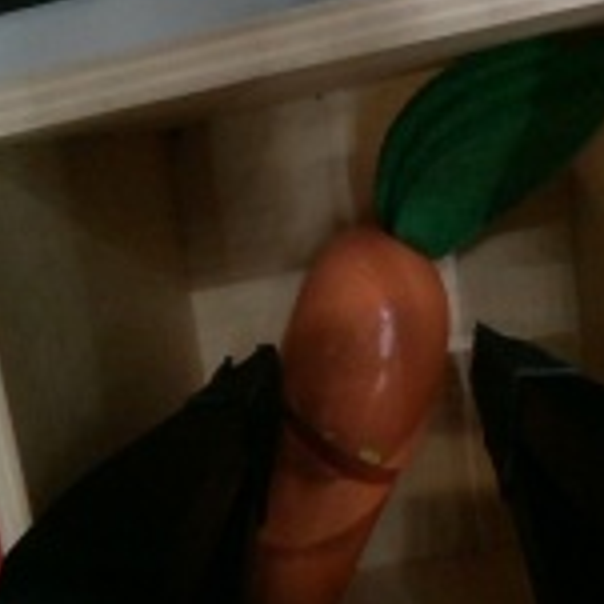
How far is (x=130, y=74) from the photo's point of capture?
0.288 ft

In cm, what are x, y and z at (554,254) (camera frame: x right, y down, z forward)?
(6.7, -1.0, 16.2)

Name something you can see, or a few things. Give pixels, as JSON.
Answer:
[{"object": "orange carrot", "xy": [350, 434]}, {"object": "wooden box", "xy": [78, 226]}]

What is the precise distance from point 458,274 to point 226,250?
2.45 inches

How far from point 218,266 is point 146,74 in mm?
86

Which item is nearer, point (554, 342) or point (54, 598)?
point (54, 598)

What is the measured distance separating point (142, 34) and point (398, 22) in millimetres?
112

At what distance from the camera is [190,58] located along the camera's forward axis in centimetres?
8.7

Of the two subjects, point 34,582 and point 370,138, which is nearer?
point 34,582

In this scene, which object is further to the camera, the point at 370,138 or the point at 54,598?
the point at 370,138

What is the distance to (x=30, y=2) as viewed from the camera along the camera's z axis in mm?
180

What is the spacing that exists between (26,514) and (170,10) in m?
0.114

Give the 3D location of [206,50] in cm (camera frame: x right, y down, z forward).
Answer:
(-1.3, -2.6, 8.6)

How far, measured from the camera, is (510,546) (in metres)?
0.171

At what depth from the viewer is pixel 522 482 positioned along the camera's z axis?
0.120 metres

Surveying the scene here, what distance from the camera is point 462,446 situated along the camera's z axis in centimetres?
17.1

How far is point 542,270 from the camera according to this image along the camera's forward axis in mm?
163

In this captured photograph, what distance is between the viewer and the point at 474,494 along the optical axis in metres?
0.172
